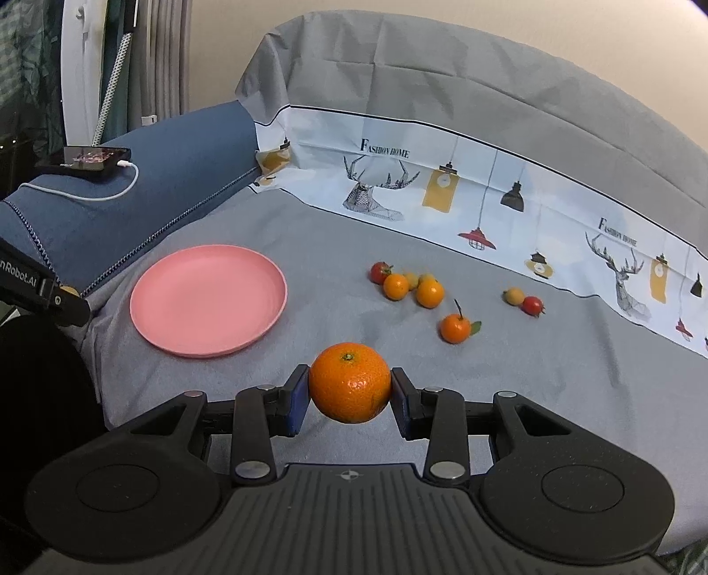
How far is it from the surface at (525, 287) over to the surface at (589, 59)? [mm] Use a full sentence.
The surface at (589, 59) lies at a distance from the surface at (525, 287) of about 686 mm.

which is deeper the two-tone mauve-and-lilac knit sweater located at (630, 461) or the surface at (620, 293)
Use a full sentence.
I'd need a view that shows the two-tone mauve-and-lilac knit sweater, and this one doesn't.

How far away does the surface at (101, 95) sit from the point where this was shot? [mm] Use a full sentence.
The estimated depth of the surface at (101, 95) from the camera is 643 mm.

